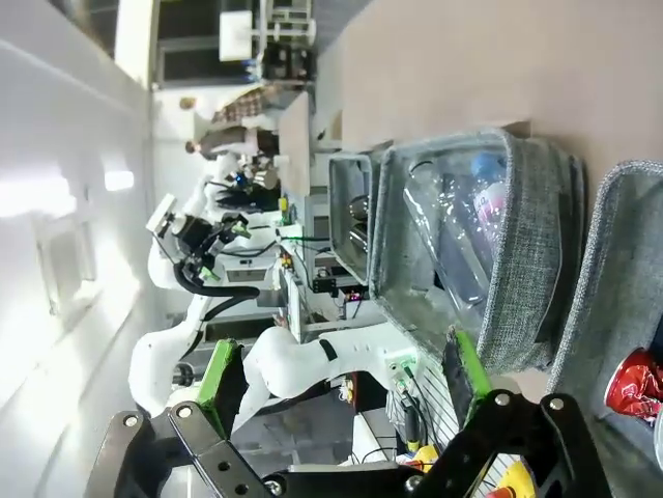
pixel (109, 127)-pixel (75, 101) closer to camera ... pixel (75, 101)
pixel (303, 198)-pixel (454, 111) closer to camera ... pixel (454, 111)
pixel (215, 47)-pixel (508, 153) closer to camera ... pixel (508, 153)
